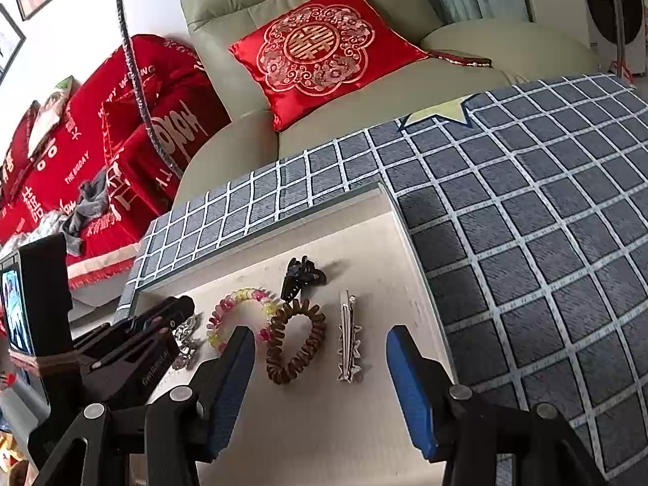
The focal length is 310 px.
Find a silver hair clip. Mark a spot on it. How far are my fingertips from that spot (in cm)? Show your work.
Where the fingertips would meet: at (321, 341), depth: about 12.9 cm
Silver hair clip: at (348, 345), depth: about 19.5 cm
Forward = object depth - fingertip depth = 19.5 - 12.9 = 6.6 cm
Right of the fingertips: about 1.8 cm
Down from the fingertips: about 2.2 cm
Distance = sqrt(forward^2 + right^2 + down^2) = sqrt(6.6^2 + 1.8^2 + 2.2^2) = 7.2 cm
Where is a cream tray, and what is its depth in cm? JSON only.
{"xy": [328, 440], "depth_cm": 16.8}
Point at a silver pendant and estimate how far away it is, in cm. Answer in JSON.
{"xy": [189, 337], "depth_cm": 26.3}
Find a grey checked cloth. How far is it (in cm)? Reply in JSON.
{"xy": [579, 264], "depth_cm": 15.4}
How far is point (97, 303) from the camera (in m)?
1.27
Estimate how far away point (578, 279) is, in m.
0.15
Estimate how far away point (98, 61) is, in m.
1.12
